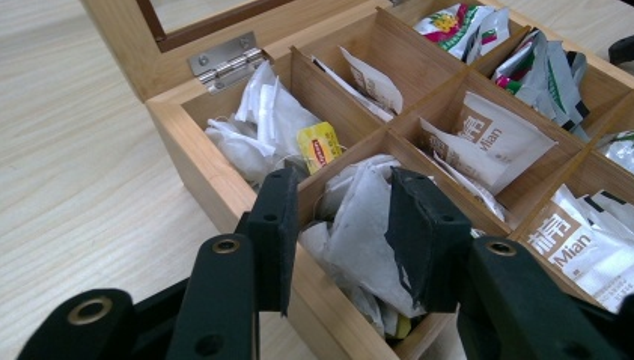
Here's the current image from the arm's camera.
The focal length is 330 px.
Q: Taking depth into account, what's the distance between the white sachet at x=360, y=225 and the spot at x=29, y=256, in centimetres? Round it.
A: 19 centimetres or so.
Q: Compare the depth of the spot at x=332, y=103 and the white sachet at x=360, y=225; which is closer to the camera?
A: The white sachet at x=360, y=225, I think.
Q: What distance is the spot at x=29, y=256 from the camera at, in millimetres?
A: About 182 millimetres from the camera.
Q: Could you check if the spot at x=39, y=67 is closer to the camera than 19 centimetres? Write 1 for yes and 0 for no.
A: 0
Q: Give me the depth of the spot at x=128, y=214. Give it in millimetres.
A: Close to 200 millimetres.
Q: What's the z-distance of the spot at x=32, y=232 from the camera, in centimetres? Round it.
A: I'd estimate 19 centimetres.
